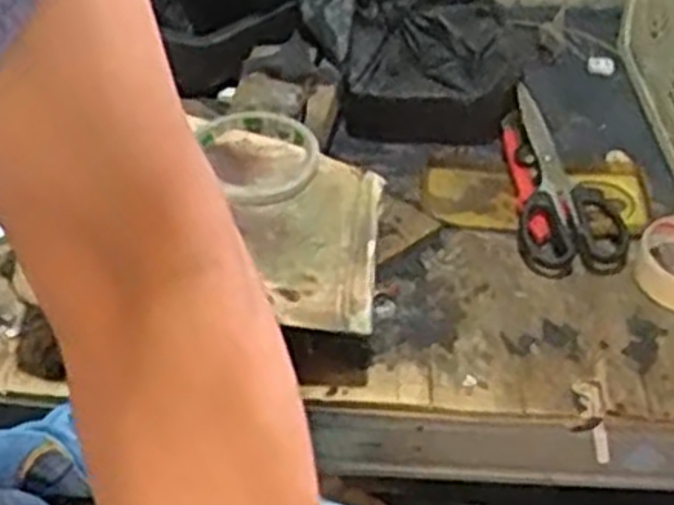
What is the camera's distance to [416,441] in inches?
24.34

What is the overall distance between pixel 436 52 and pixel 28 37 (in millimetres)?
561

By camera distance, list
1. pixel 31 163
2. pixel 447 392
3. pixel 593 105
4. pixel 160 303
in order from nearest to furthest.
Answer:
pixel 31 163 → pixel 160 303 → pixel 447 392 → pixel 593 105

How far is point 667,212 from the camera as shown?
693mm

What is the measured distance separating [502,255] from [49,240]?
0.418m

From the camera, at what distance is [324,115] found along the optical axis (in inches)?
29.91

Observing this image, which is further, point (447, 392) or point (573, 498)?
point (573, 498)

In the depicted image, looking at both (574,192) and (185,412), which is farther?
(574,192)

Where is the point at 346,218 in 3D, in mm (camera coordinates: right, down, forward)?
(6, -21, 628)

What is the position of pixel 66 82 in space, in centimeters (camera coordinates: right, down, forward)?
(-7.1, -4.5, 26.7)

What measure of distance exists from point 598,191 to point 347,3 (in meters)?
0.246

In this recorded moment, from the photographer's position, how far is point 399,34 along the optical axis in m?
0.783

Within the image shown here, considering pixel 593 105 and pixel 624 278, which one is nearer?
pixel 624 278

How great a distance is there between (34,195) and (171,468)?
0.100 metres

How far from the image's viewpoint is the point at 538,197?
696 millimetres

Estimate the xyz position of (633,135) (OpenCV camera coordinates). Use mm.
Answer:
(229, -90, 756)

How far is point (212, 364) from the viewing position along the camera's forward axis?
325 mm

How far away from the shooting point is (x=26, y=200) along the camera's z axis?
29.8 centimetres

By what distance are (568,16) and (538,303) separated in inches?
14.57

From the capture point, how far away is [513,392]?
1.913ft

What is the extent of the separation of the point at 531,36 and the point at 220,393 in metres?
0.599

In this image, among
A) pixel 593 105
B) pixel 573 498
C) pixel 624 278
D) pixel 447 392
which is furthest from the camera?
pixel 573 498

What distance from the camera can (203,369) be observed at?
324 millimetres
